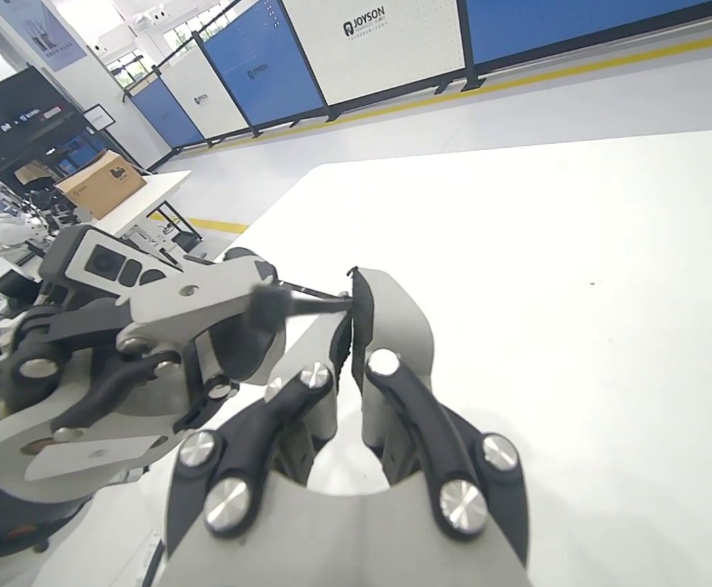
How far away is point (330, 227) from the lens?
0.484 m

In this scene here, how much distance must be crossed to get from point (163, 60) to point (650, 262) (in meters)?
4.940

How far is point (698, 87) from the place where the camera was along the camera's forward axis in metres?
1.243

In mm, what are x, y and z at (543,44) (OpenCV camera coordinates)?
(1106, -1461, 1795)

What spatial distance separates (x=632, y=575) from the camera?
0.491ft

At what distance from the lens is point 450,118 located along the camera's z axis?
1.926 m

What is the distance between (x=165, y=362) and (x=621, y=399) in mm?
262

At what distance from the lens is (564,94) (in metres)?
1.596

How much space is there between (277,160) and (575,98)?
2.115 metres

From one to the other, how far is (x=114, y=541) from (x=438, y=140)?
91.81 inches

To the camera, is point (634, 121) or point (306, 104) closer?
point (634, 121)

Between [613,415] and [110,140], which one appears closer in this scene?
[613,415]

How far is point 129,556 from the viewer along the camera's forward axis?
955 millimetres

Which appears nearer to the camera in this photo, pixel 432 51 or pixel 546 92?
pixel 546 92

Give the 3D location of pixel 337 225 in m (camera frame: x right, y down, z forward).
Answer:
(-0.024, -0.107, 0.481)

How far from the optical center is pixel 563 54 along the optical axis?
1.834m

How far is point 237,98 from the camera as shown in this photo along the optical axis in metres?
3.295

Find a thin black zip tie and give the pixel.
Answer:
(315, 292)
